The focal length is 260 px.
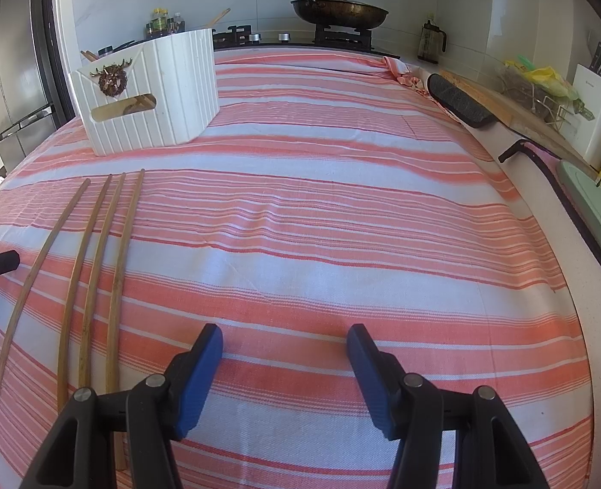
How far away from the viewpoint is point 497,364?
4.19 inches

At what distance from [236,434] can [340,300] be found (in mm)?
84

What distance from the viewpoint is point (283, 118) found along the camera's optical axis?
0.957 ft

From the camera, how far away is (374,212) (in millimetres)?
183

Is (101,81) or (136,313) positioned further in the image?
(101,81)

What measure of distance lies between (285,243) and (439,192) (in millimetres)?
145

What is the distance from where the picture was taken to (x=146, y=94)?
202mm

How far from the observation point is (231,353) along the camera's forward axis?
11.3 centimetres

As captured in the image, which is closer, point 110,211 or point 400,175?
point 110,211

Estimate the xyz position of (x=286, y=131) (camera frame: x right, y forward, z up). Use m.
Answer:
(-0.014, 0.266, 0.121)

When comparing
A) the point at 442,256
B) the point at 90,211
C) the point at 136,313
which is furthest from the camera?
the point at 90,211

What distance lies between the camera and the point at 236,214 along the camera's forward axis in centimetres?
17.6

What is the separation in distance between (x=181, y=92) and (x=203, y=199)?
13.2 centimetres

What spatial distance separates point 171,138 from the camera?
0.244 meters

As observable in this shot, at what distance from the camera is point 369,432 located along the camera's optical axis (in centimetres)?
9.0

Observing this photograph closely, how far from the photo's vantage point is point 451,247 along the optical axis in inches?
6.42

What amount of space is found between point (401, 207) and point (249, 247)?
0.378ft

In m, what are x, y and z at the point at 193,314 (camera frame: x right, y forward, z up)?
(-0.055, 0.125, -0.036)

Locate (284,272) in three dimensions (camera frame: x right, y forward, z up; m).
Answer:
(-0.009, 0.146, -0.015)

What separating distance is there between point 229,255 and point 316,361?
3.12 inches

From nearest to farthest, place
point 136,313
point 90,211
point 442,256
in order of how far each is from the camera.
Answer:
point 136,313, point 442,256, point 90,211

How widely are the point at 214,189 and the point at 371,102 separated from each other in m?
0.300

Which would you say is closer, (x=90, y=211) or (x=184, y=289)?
(x=184, y=289)
